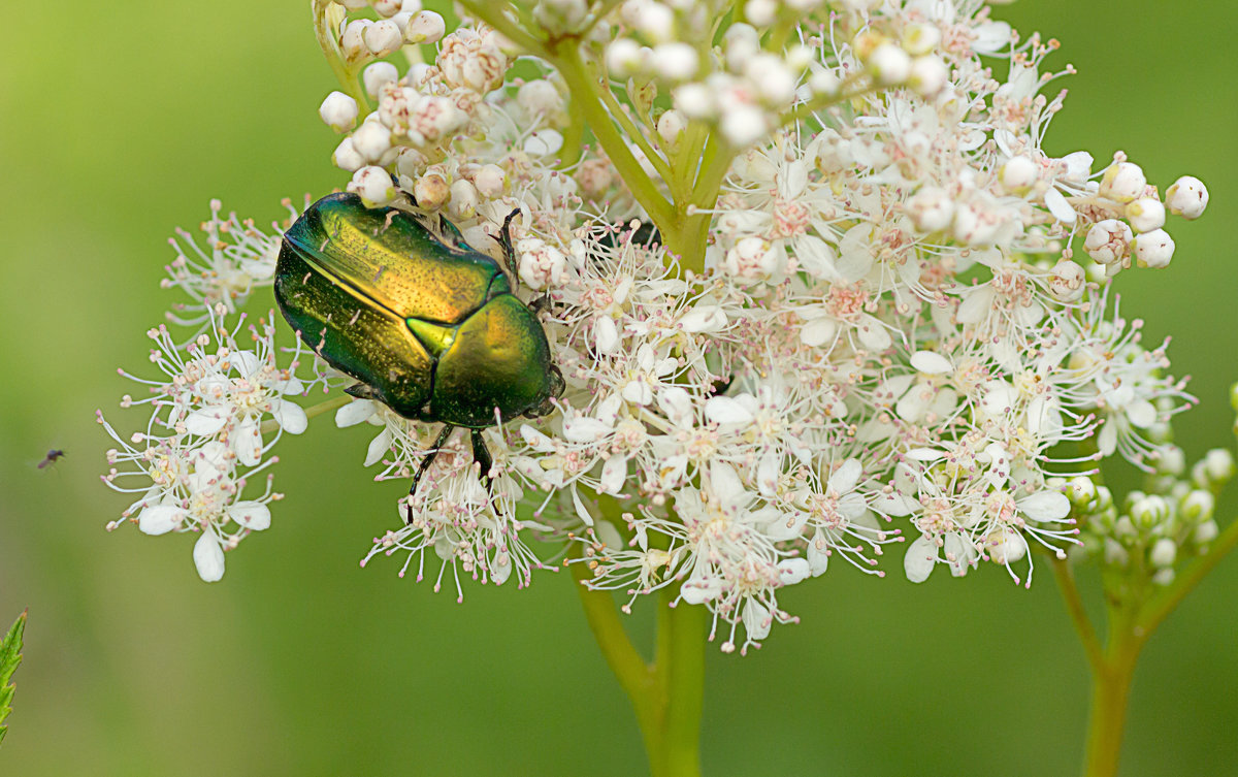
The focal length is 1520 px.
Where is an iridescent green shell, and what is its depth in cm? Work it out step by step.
Pixel: (411, 316)
Edge pixels: (285, 234), (545, 399)
Span in pixels = sqrt((545 - 285)**2 + (399 - 234)**2) = 308 px
True span ~ 1.7 cm
Distance from the camera = focal length * true span / span in pixels = 1520 * 1.7 / 308 = 8.4 cm
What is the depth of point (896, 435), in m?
0.086
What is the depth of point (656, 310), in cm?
8.2
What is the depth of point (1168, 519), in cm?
9.5
